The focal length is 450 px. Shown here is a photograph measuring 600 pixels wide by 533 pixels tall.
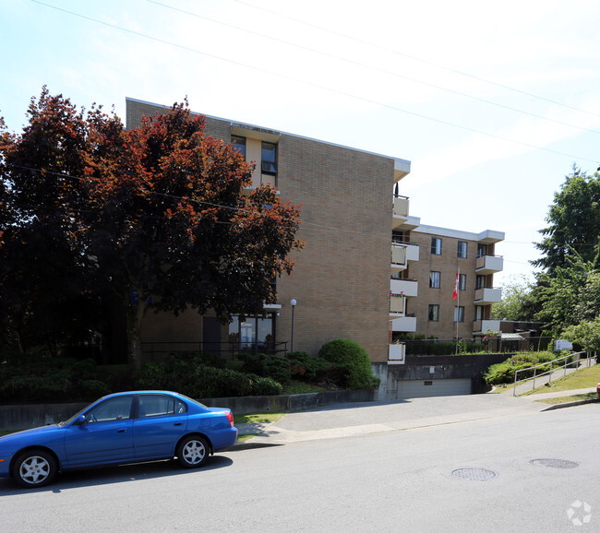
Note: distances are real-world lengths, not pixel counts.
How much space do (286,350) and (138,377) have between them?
776 cm

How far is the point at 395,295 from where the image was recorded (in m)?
24.8

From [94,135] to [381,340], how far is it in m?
15.8

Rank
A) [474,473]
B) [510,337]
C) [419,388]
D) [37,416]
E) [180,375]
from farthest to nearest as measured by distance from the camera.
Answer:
[510,337]
[419,388]
[180,375]
[37,416]
[474,473]

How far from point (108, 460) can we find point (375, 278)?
1696 centimetres

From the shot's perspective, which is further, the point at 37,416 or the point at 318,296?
the point at 318,296

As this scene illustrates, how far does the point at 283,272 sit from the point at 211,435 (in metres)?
12.5

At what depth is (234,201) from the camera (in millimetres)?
14891

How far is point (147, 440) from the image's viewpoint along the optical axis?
7949 millimetres

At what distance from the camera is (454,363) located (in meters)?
26.5

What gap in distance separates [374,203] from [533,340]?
20.1 meters

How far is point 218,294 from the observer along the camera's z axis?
1448cm

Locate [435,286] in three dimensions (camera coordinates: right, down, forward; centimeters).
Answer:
(1082, 159, 3606)

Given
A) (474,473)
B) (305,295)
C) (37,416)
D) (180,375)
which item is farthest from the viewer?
(305,295)

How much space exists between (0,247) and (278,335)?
1175cm

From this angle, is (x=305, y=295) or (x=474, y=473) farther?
(x=305, y=295)

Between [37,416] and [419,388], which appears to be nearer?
[37,416]

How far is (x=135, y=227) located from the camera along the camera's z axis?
1281 centimetres

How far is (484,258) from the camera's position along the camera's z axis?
3728 cm

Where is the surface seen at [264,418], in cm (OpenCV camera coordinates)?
(-108, 460, 1365)

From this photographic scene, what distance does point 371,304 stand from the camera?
22672mm

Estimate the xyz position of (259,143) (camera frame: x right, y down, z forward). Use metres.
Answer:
(-1.88, -5.77, 21.12)

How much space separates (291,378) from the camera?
1736 centimetres
